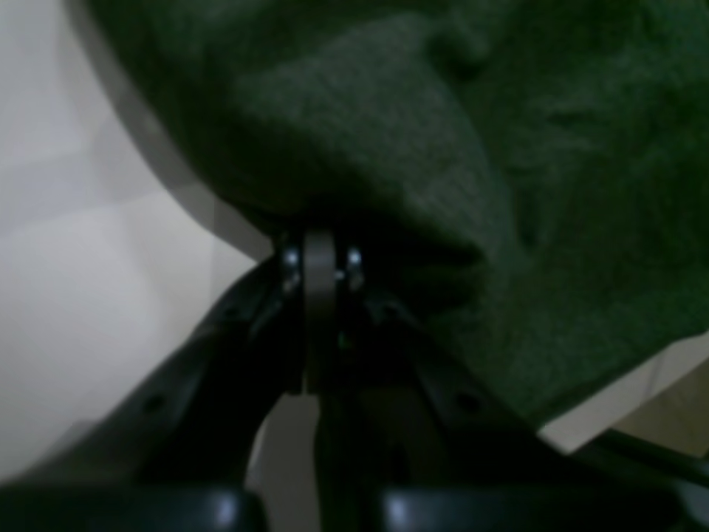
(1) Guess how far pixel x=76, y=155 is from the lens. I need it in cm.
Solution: Roughly 10.0 cm from the viewpoint.
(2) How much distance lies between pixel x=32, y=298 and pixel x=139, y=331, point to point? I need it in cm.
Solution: roughly 2.7 cm
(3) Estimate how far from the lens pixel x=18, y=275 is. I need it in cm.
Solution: Estimated at 9.4 cm.
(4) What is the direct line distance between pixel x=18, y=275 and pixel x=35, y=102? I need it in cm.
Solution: My estimate is 4.6 cm.
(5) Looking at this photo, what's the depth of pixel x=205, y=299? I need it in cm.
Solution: The depth is 11.2 cm.
